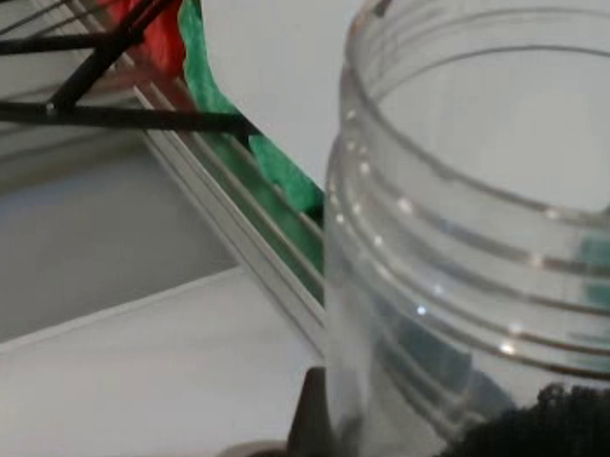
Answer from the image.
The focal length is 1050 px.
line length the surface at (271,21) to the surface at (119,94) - 48.4 centimeters.
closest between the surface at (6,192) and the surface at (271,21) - The surface at (271,21).
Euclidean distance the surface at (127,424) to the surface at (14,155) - 41.0 centimeters.
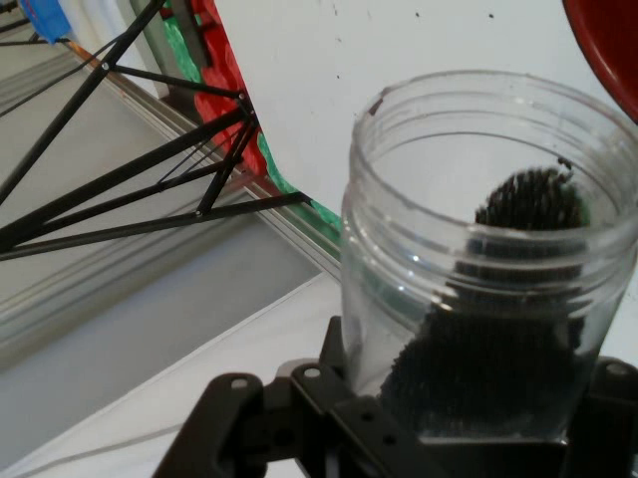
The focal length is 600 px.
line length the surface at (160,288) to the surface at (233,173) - 28.6 centimeters.
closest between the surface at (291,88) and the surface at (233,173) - The surface at (291,88).
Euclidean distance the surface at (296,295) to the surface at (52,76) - 211.7 centimeters.
